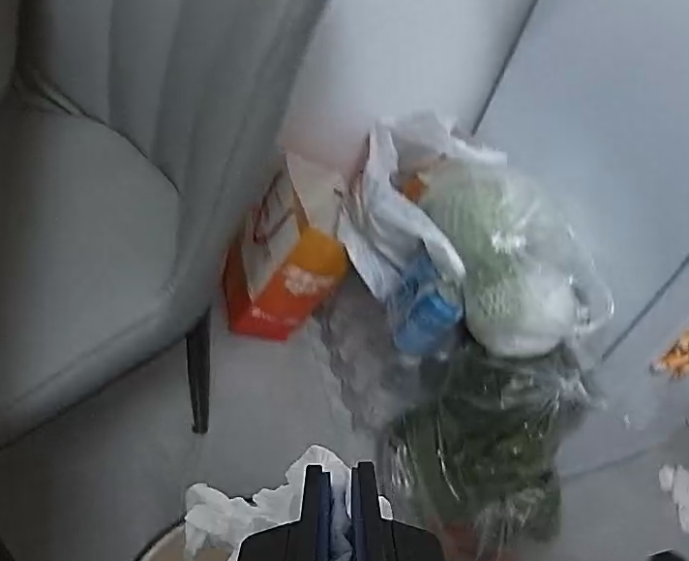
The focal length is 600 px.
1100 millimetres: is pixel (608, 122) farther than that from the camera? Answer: no
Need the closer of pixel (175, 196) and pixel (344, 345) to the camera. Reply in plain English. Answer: It looks like pixel (175, 196) is nearer.
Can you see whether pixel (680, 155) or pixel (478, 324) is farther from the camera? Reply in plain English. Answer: The more distant is pixel (478, 324).
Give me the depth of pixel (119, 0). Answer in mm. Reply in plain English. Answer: It's 593 millimetres away.
